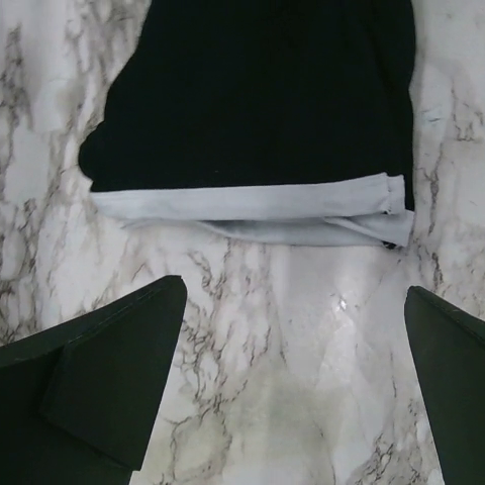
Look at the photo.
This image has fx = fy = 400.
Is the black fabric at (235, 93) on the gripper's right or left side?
left

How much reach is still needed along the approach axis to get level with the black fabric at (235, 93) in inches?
5.2 inches

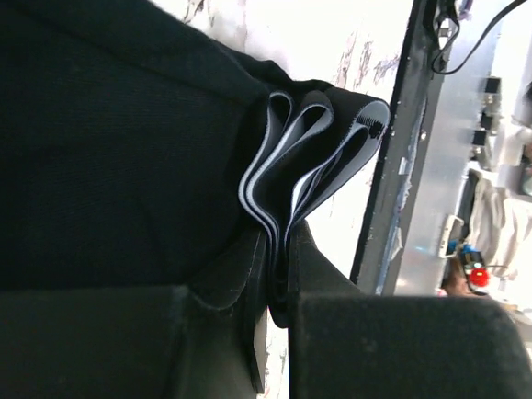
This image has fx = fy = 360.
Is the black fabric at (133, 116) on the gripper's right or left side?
left

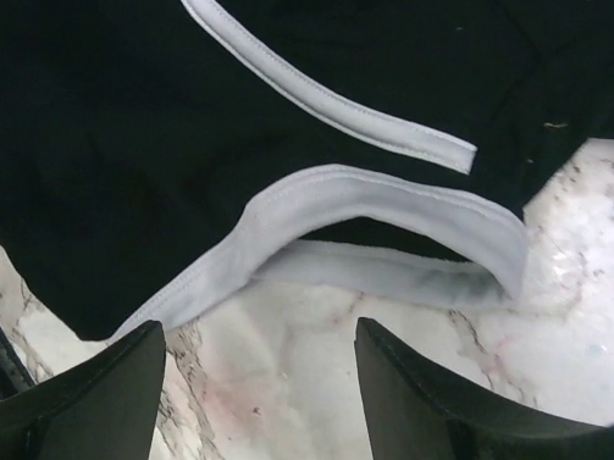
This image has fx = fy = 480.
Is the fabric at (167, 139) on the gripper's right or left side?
left

